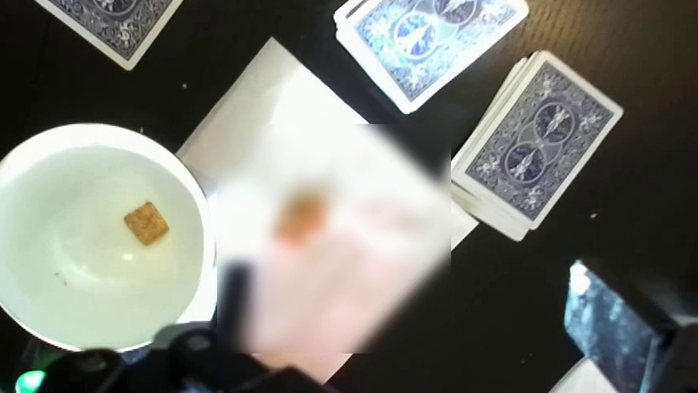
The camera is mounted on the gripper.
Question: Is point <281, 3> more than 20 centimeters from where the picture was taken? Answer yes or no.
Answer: Yes

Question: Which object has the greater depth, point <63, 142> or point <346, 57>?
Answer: point <346, 57>

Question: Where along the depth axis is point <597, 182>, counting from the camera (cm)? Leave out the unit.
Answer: 37.5

